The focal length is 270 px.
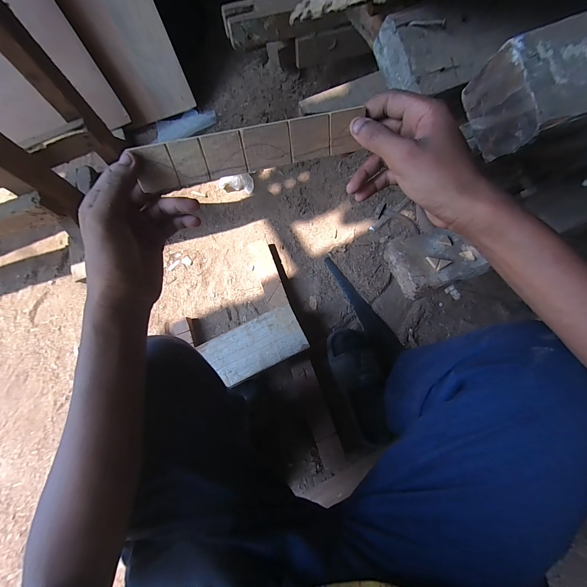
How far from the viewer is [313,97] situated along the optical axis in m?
0.479

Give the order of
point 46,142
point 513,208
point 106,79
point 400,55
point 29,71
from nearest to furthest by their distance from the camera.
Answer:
point 513,208, point 400,55, point 29,71, point 46,142, point 106,79

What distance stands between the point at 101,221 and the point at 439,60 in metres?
0.501

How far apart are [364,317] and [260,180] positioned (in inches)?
20.29

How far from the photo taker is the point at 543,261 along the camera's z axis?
18.9cm

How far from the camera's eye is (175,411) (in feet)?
1.017

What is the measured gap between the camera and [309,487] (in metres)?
0.604

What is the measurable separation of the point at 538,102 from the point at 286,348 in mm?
518

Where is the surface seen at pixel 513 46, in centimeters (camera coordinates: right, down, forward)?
(21.9, -24.6, 27.1)

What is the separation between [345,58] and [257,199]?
49.7cm

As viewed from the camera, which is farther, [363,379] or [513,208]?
[363,379]

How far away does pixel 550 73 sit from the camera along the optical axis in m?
0.269

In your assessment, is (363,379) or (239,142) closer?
(239,142)

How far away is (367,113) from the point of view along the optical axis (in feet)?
0.757

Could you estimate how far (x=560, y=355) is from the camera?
0.210 meters

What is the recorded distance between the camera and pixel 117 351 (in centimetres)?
22.7

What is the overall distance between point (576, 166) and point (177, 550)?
70.0 centimetres

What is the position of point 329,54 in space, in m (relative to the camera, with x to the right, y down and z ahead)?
(0.108, -0.710, 0.809)

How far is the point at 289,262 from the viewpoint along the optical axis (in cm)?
75.5

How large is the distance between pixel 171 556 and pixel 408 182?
1.338 feet

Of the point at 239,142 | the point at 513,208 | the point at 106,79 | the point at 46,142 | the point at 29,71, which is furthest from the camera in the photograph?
the point at 106,79

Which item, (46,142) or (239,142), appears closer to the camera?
(239,142)

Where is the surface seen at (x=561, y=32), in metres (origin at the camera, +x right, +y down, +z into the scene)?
(0.267, -0.260, 0.271)
